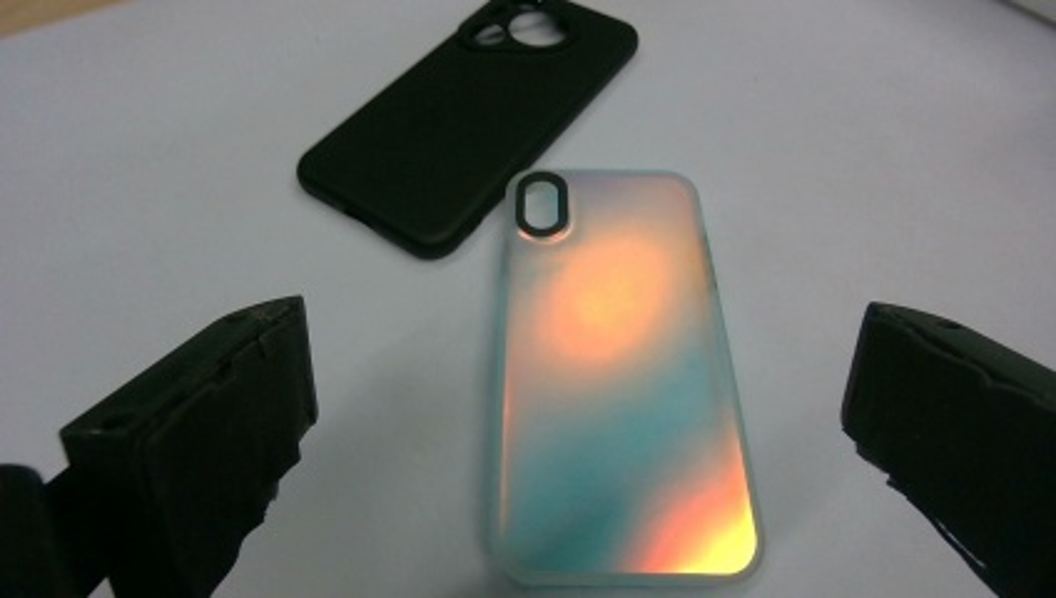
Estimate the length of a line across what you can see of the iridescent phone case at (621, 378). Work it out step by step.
True size ≈ 7.9 cm
Edge pixels: (491, 378), (733, 378)
Size in pixels = 733 − 491 = 242 px
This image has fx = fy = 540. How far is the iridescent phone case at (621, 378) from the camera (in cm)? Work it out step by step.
Distance = focal length × true size / size in pixels = 540 × 7.9 / 242 = 17.6 cm
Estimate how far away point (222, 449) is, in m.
0.066
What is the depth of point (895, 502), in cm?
15.9
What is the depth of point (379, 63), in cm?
26.0
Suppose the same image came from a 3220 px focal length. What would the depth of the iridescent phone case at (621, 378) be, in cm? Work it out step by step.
Distance = focal length × true size / size in pixels = 3220 × 7.9 / 242 = 105.1 cm
